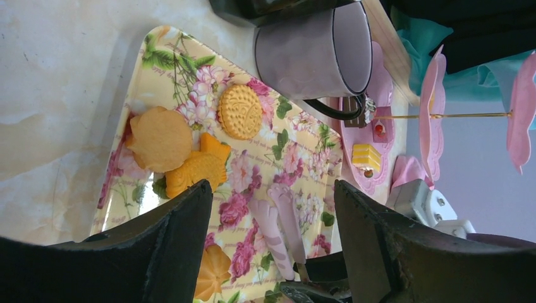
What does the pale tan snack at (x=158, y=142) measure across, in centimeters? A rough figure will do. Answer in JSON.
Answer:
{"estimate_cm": 4}
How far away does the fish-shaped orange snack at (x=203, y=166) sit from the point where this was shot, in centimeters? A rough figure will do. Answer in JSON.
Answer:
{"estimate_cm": 20}
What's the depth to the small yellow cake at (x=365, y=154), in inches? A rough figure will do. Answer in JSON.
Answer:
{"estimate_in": 17}
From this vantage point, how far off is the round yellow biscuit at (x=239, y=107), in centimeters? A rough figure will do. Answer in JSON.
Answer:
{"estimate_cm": 23}
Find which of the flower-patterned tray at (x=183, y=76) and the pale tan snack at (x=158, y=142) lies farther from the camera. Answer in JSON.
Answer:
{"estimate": "flower-patterned tray"}
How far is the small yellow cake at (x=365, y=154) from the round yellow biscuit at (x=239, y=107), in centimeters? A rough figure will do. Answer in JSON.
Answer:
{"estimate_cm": 26}
